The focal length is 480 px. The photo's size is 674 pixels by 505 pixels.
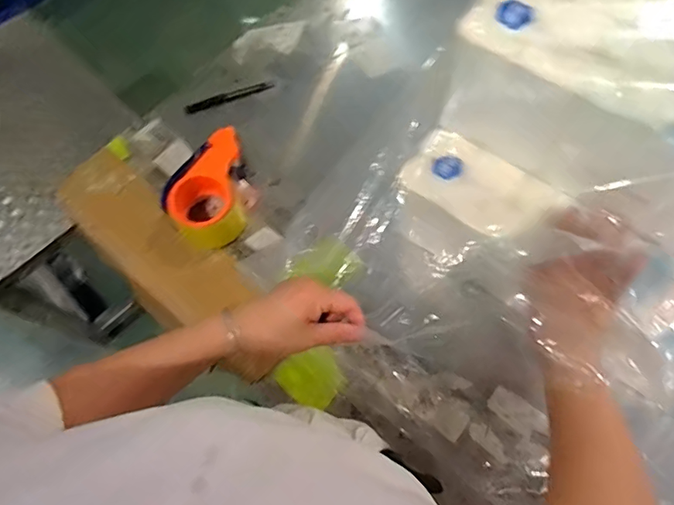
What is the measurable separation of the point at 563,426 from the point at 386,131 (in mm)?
404

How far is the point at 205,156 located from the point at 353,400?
14.95 inches

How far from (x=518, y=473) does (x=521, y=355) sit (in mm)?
134

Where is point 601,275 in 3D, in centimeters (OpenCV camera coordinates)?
(24.6, 2.2, 42.7)

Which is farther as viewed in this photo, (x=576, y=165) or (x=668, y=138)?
(x=576, y=165)

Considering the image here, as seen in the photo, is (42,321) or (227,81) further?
(42,321)

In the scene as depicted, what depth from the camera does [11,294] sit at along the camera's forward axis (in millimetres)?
1184

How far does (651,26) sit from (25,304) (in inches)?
53.40

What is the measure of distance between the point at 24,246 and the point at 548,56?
42.47 inches

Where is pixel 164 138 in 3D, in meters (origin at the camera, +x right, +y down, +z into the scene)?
(-0.264, -0.174, 0.771)

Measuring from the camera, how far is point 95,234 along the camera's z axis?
71.3 centimetres

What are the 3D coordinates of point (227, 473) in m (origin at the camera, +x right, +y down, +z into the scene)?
(-0.058, 0.118, 0.252)

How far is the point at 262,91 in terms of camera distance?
818mm

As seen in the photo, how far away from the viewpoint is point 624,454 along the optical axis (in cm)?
32.2

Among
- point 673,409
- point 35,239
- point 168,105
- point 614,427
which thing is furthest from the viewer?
point 35,239

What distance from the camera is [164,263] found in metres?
0.675

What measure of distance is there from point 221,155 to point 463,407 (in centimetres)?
46.0

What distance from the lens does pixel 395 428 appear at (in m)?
0.550

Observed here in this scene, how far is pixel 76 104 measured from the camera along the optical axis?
143.8 centimetres

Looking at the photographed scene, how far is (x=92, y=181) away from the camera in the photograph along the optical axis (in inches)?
29.33

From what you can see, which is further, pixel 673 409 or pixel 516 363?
pixel 516 363

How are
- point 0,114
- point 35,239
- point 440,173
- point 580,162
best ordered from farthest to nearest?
point 0,114
point 35,239
point 440,173
point 580,162

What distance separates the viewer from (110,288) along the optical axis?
1.662m
